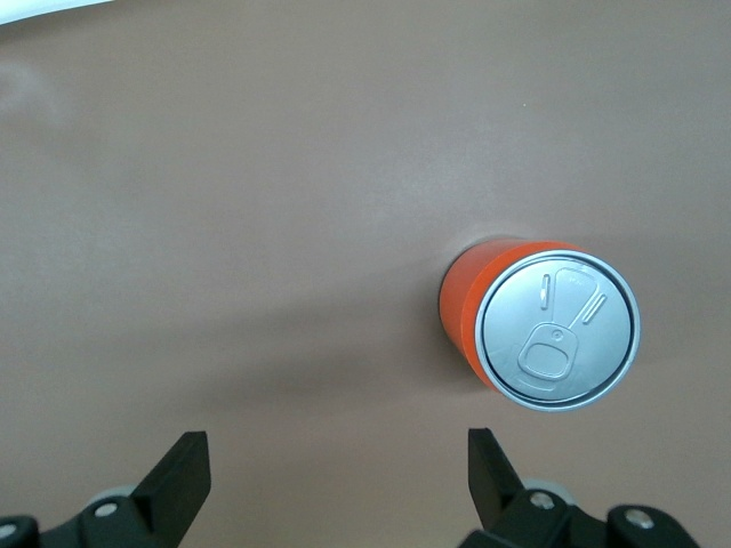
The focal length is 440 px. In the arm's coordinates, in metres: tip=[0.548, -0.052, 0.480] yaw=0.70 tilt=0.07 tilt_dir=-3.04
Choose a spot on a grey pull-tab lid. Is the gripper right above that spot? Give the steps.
Grey pull-tab lid: at (556, 330)
Spot straight below the gripper: (377, 290)
Error right in the picture ~ 0.186 m
Error up in the picture ~ -0.020 m
Picture right, in the arm's axes = (cos(yaw), sin(yaw)) = (cos(0.70), sin(0.70)) = (0.765, 0.644)
Picture up, in the arm's axes = (-sin(yaw), cos(yaw)) = (-0.644, 0.765)
Move = error right * picture right + error up * picture up = 0.186 * (0.765, 0.644) + (-0.020) * (-0.644, 0.765) = (0.155, 0.104) m
Goal = tip + move = (0.548, -0.052) + (0.155, 0.104) = (0.703, 0.052) m
Length of the move = sqrt(0.155**2 + 0.104**2) = 0.187 m
Lined up (within 0.02 m)? 0.187 >= 0.02, so no
